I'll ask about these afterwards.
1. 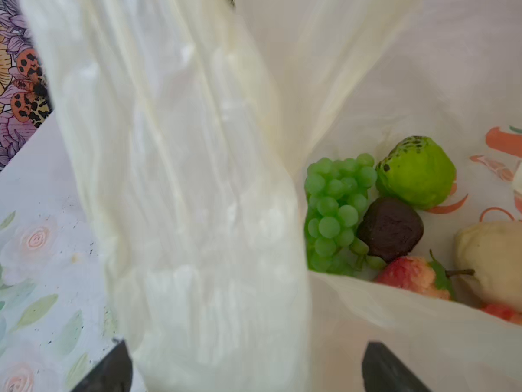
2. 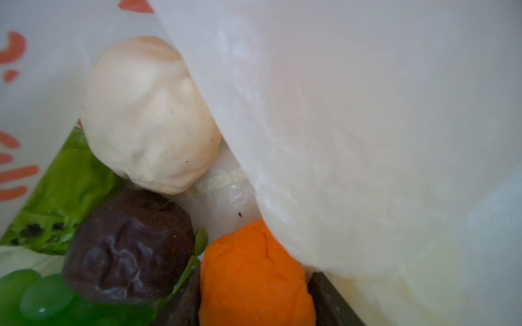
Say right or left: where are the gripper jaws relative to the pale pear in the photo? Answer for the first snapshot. Left.
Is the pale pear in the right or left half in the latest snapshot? Left.
